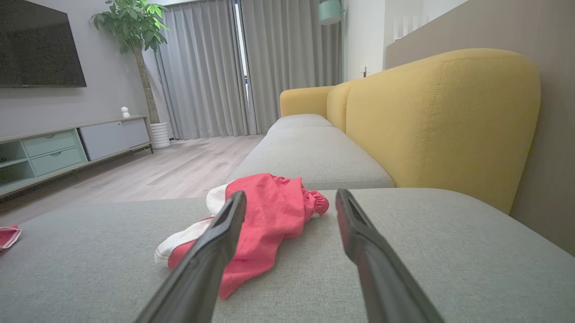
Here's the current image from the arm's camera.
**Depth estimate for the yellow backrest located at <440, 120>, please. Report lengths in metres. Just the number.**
0.548

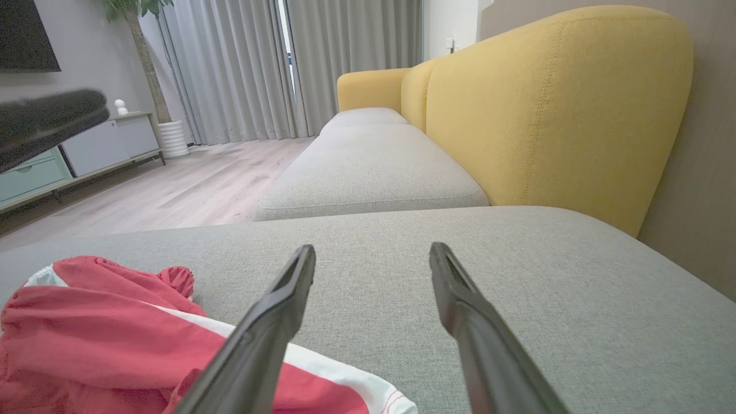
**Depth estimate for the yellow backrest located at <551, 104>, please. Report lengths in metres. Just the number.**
0.496

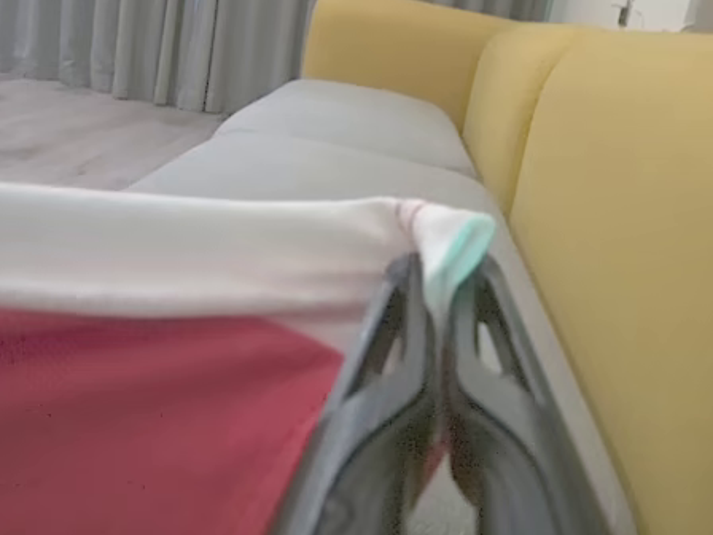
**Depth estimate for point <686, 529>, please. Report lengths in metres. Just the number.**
0.508

